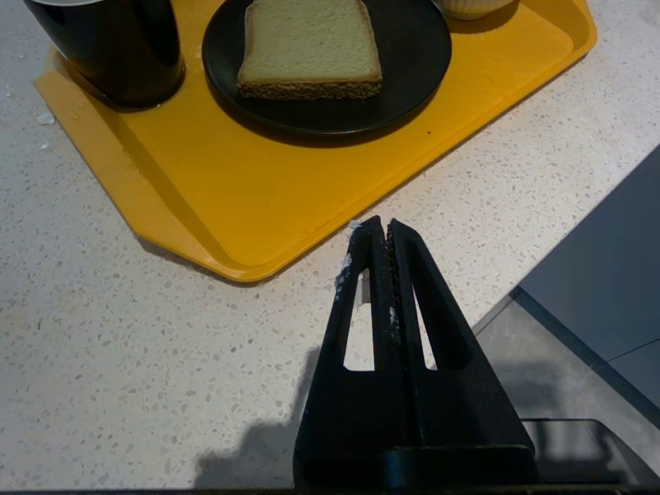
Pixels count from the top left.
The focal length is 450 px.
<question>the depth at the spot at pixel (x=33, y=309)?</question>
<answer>roughly 280 mm</answer>
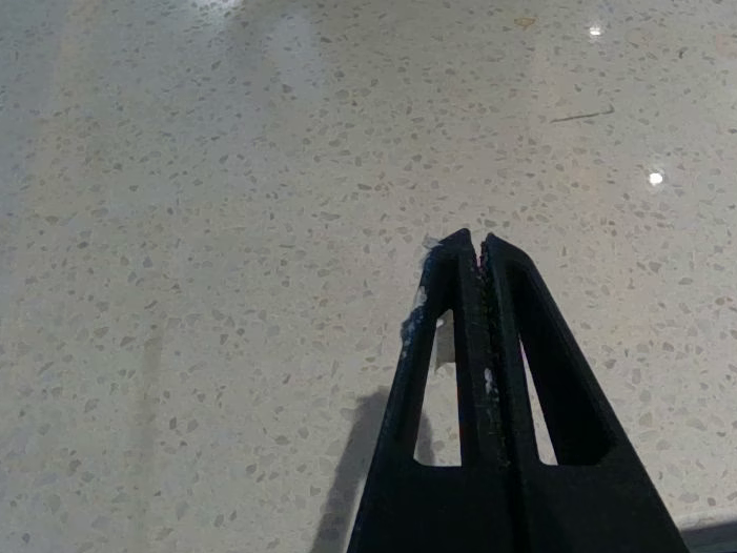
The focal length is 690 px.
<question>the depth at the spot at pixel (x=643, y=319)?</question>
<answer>roughly 203 mm</answer>
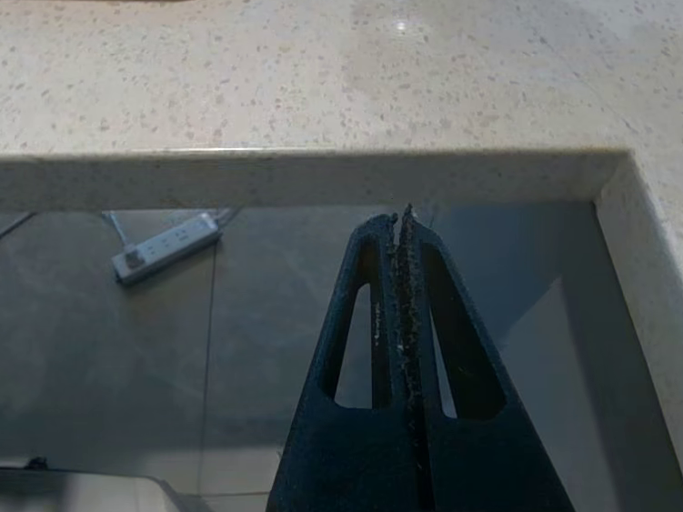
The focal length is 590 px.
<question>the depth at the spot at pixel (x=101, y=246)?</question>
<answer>roughly 1162 mm</answer>
